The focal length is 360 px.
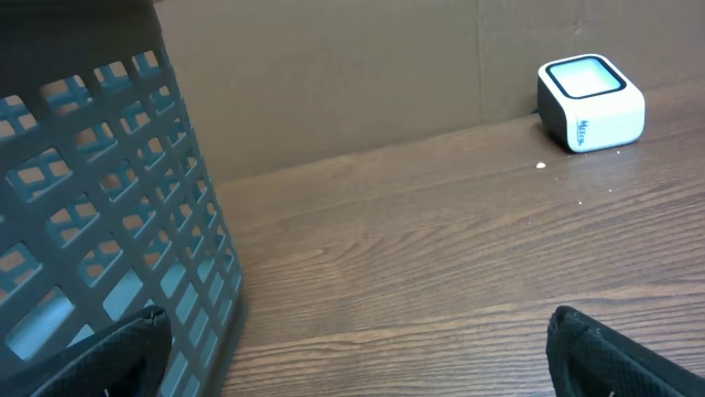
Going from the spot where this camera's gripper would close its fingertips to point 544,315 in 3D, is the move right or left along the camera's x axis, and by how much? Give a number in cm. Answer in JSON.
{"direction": "right", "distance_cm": 14.5}

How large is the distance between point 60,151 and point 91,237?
0.040 meters

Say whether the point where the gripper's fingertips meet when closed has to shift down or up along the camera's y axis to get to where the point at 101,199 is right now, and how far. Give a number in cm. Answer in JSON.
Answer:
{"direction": "up", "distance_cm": 3.4}

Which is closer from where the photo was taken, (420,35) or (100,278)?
(100,278)

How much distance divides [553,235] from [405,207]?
16.5 centimetres

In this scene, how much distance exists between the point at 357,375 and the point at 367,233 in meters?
0.177

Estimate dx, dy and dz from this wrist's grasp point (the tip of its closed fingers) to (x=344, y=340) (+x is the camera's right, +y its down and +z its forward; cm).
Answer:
(-0.8, 8.3, 20.2)

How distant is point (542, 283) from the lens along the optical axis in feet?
0.977

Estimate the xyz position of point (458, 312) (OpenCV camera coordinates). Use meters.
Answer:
(0.086, 0.092, 0.293)

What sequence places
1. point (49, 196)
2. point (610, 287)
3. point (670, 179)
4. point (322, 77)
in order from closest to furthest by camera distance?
1. point (49, 196)
2. point (610, 287)
3. point (670, 179)
4. point (322, 77)

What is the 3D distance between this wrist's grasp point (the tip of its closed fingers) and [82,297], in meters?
0.134

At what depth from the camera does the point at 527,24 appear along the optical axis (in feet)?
1.728

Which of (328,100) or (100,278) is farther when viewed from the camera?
(328,100)

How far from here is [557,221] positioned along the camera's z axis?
357 millimetres

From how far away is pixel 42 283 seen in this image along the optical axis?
0.139m

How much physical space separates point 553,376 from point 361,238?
1.085 ft

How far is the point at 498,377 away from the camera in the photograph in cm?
24.2

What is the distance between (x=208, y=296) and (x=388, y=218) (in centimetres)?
23.1

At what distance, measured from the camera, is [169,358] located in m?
0.082

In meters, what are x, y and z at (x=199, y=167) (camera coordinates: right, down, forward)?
(-0.117, -0.025, 0.271)

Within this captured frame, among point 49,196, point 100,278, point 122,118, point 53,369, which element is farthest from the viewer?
point 122,118

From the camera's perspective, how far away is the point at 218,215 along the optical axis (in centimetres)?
29.1

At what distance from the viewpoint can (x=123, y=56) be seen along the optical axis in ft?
0.654

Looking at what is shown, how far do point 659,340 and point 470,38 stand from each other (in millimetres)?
456

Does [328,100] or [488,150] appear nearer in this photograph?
[488,150]

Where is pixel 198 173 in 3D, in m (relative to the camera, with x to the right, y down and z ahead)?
(-0.117, -0.020, 0.268)

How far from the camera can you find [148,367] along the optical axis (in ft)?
0.243
